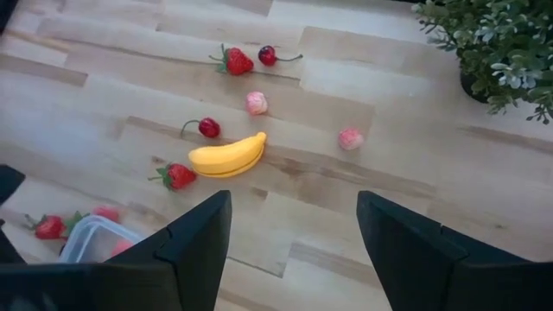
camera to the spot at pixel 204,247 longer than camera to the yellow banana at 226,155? Nope.
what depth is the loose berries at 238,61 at 34.7 cm.
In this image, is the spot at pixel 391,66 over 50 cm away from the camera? Nope.
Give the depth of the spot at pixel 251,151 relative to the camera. 32.1 cm.
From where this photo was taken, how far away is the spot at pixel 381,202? 9.4 cm.
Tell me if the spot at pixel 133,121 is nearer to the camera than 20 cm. Nope.
